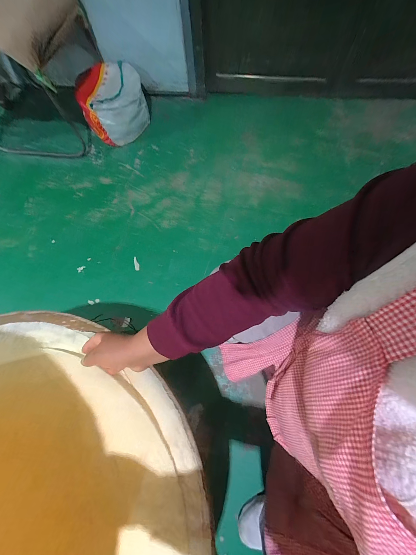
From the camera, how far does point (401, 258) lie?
0.16 meters

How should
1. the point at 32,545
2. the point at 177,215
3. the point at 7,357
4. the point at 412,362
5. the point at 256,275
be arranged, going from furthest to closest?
the point at 177,215 → the point at 7,357 → the point at 32,545 → the point at 256,275 → the point at 412,362

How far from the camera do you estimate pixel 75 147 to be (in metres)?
1.16

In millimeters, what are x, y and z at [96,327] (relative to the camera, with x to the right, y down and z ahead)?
(-237, 108, 474)

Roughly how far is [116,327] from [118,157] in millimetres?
846

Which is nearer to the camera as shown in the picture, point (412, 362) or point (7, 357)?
point (412, 362)

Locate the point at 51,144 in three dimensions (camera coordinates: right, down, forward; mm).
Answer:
(-799, -675, 1132)

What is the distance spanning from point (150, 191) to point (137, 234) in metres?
0.23

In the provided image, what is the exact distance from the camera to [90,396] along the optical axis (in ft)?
1.32

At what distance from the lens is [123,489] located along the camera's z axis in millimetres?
359

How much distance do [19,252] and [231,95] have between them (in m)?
1.36

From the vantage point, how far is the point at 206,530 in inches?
13.64

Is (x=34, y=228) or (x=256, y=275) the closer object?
(x=256, y=275)

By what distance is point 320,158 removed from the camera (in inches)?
40.89

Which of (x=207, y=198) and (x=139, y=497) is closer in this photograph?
(x=139, y=497)

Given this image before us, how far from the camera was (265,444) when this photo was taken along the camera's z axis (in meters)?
0.66

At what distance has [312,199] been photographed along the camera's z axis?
92.6 centimetres

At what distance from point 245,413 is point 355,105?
4.537ft

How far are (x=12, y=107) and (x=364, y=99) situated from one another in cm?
188.9

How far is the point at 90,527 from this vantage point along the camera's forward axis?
1.145 feet

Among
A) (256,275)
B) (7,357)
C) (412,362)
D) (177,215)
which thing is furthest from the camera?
(177,215)

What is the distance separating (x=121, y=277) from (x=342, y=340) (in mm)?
814

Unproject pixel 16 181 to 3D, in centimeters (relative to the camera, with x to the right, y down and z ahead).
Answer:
(-93.9, -47.1, 108.9)
